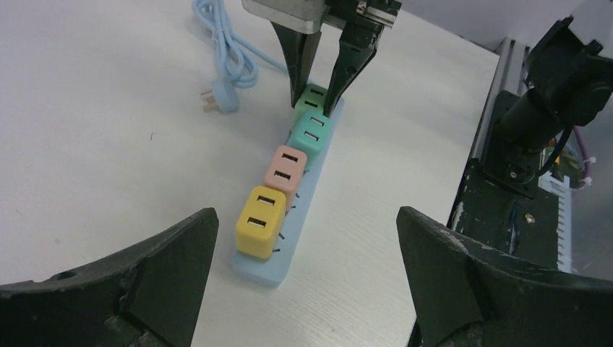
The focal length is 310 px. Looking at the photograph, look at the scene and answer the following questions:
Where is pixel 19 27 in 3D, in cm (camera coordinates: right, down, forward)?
(-34.4, -17.3, 36.6)

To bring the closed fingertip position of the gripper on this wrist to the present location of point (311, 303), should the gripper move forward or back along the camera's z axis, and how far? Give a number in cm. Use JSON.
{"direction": "forward", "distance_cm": 10.8}

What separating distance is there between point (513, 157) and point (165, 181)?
40.9 centimetres

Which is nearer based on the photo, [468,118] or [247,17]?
[468,118]

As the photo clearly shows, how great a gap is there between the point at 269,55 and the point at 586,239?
1.475 ft

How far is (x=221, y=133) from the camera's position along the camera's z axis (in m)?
0.337

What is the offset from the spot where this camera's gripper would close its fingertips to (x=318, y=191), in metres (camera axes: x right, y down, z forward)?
(0.009, -0.001, 0.170)

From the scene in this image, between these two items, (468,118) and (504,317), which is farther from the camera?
(468,118)

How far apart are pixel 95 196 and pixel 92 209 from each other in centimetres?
1.3

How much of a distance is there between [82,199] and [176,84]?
0.165 m

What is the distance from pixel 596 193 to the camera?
40.3cm

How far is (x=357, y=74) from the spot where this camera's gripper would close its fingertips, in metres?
0.136

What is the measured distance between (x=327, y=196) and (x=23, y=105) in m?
0.316

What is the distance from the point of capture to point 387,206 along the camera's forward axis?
0.327 m

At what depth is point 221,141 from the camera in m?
0.331

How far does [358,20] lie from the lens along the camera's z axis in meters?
0.188

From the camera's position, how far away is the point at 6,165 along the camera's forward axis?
271 mm

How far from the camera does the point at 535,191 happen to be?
37.4cm

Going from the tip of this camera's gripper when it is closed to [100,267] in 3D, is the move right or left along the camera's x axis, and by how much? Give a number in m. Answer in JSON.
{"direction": "left", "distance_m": 0.053}

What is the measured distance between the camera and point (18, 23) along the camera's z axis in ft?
1.212

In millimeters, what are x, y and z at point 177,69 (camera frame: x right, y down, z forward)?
(-164, -128, 379)

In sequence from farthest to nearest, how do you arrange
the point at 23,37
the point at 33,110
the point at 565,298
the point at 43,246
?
the point at 23,37 > the point at 33,110 > the point at 43,246 > the point at 565,298

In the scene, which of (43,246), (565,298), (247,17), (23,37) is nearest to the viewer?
(565,298)

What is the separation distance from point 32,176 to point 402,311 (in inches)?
13.45

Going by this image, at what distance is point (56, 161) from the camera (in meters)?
0.281

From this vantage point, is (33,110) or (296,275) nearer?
(296,275)

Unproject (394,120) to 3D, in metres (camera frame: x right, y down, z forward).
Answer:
(0.107, -0.070, 0.405)
